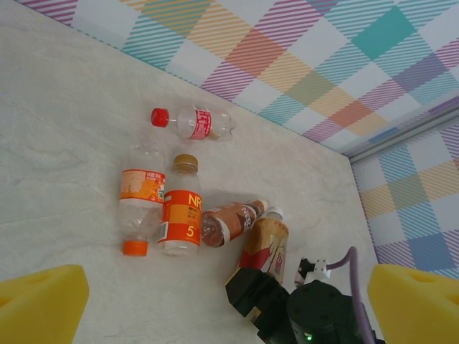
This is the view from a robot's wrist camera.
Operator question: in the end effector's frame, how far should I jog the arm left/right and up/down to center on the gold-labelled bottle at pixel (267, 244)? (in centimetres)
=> right: 6.9 centimetres / down: 23.6 centimetres
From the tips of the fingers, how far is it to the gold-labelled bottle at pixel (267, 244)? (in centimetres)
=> 38.5 centimetres
